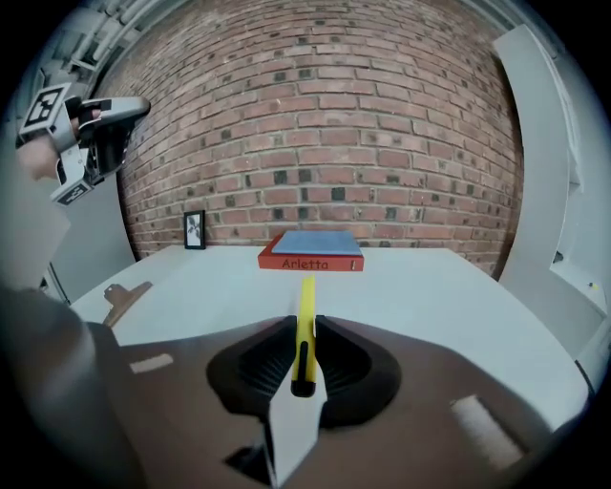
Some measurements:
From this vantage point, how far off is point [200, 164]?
421 millimetres
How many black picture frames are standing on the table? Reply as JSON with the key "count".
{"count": 1}
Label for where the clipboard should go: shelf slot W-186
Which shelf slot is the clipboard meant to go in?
The clipboard should go in shelf slot W-186.
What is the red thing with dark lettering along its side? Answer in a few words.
A red book
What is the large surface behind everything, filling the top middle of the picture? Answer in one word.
Wall
